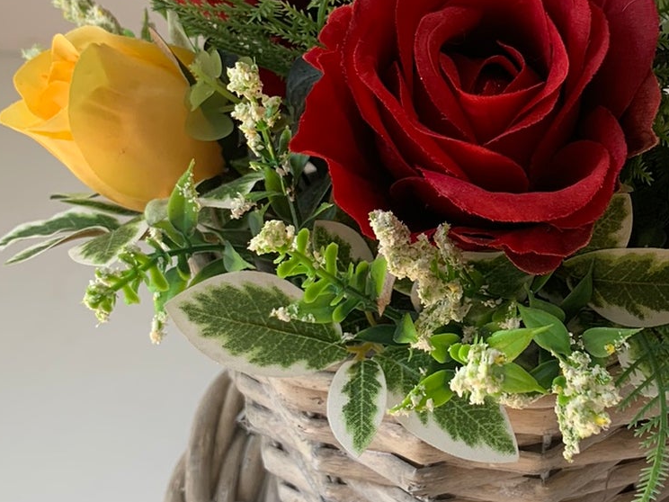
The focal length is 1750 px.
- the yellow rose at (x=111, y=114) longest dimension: 5.8 centimetres
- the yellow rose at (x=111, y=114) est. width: 4.0 centimetres
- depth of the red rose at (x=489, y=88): 41.1 centimetres
